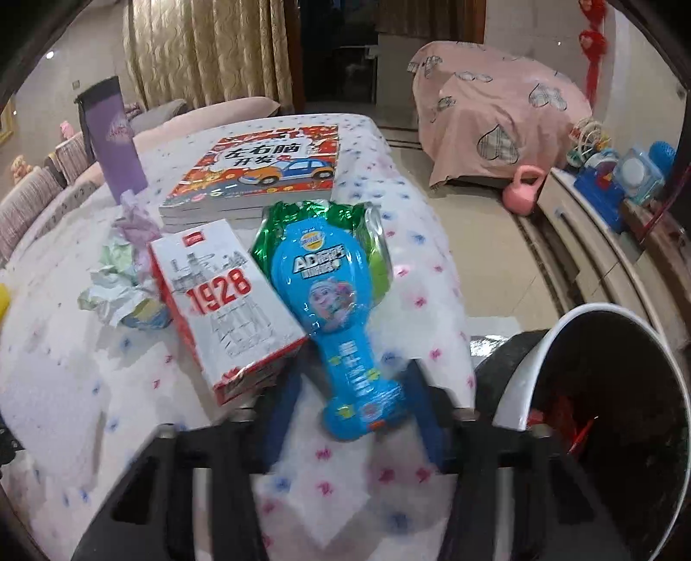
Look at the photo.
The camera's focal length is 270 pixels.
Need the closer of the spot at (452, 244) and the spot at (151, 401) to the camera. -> the spot at (151, 401)
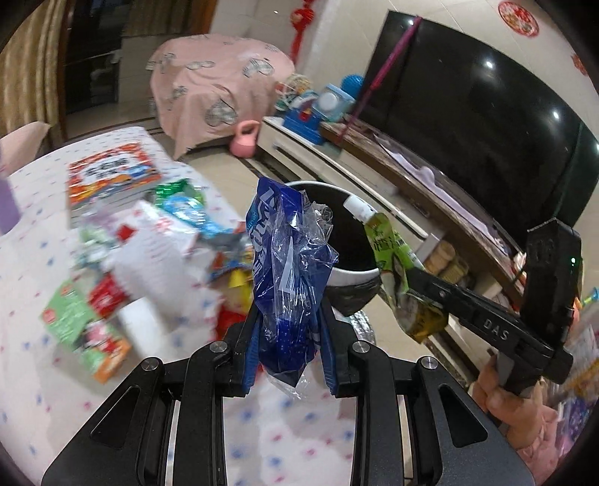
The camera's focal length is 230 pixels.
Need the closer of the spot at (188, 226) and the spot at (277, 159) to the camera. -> the spot at (188, 226)
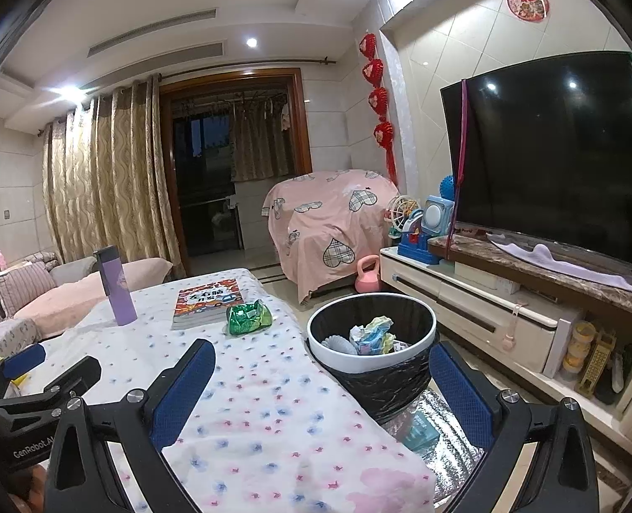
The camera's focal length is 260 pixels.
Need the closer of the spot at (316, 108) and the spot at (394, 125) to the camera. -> the spot at (394, 125)
